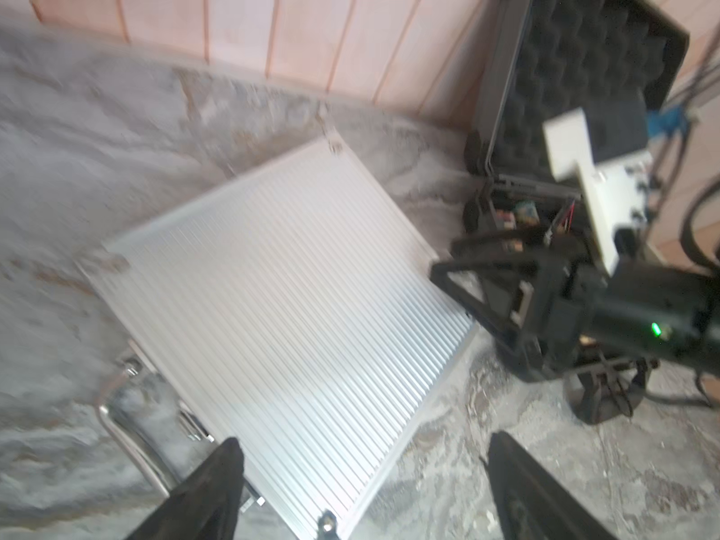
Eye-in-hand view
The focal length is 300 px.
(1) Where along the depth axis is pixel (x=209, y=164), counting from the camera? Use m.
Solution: 0.278 m
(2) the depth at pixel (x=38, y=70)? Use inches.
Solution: 9.9 in
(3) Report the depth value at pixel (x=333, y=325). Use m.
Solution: 0.203 m
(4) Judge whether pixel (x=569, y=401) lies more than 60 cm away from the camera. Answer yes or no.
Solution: No
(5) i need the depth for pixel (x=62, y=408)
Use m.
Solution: 0.184 m
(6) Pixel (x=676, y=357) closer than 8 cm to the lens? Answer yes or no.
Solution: No
